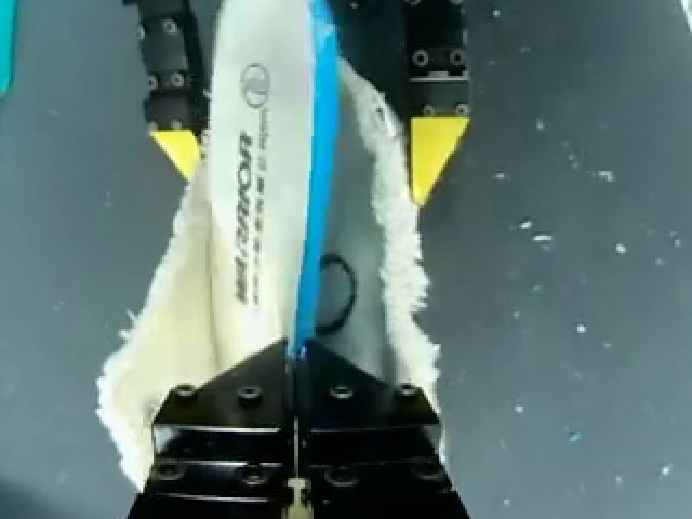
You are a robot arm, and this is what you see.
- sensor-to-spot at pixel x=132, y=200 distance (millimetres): 212
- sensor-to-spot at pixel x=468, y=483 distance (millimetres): 195
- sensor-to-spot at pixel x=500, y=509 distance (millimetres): 193
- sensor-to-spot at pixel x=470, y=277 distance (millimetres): 186
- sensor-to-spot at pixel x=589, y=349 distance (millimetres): 179
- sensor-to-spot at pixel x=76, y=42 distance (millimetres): 210
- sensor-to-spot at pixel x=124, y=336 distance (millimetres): 221
